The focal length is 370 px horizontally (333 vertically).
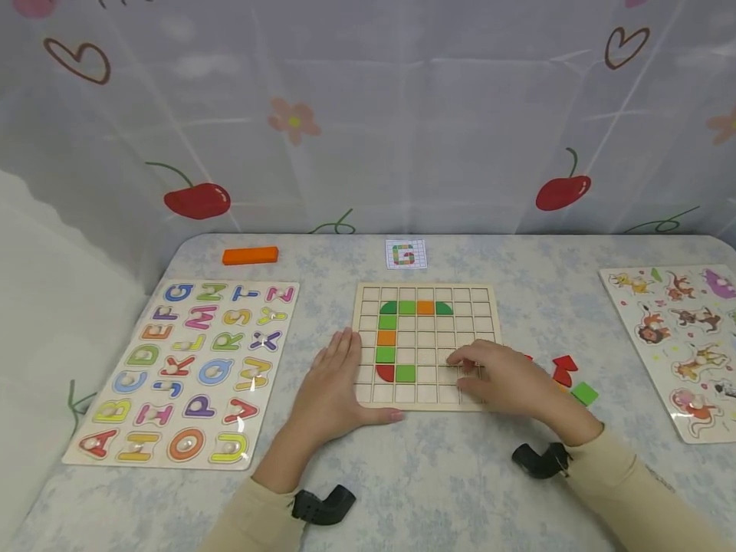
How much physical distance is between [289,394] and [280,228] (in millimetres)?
341

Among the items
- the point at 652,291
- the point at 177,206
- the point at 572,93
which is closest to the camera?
the point at 572,93

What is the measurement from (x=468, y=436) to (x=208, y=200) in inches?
22.69

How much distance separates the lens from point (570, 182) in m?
0.57

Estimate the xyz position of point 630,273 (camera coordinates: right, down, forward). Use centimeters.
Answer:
(43.7, -0.5, 56.3)

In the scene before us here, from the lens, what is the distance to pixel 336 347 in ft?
1.73

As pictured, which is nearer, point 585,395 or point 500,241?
point 585,395

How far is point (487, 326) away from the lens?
537mm

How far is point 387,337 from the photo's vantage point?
1.775ft

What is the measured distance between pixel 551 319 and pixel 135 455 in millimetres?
583

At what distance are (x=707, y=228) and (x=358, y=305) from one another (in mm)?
673

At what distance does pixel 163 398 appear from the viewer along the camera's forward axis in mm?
517

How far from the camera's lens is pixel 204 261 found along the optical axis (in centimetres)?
68.5

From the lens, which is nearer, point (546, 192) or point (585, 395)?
point (585, 395)

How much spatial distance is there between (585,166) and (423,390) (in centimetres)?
46.4

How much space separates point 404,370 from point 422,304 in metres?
0.12

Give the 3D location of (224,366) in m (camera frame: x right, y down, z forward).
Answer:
(-0.198, 0.141, 0.540)

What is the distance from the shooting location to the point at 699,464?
38.7cm

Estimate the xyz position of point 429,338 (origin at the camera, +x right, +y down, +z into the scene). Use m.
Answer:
(0.091, 0.103, 0.533)

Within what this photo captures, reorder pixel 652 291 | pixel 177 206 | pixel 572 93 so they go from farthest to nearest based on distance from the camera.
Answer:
pixel 177 206 > pixel 652 291 > pixel 572 93

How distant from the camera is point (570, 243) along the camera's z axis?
62.6 cm

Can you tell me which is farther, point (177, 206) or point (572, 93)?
point (177, 206)

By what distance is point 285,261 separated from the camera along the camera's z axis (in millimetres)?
665
